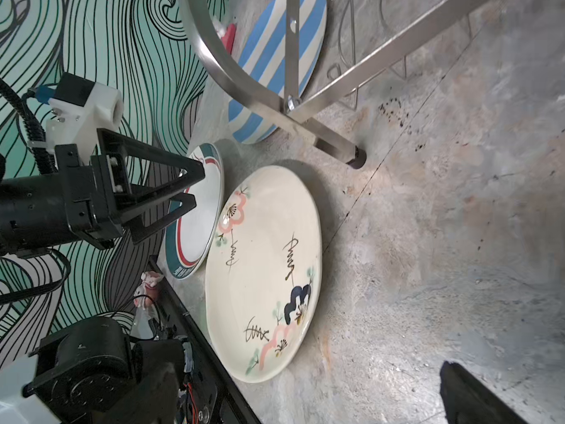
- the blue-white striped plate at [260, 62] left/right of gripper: left
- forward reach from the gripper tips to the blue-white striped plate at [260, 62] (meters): 0.386
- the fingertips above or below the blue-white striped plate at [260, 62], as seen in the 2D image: below
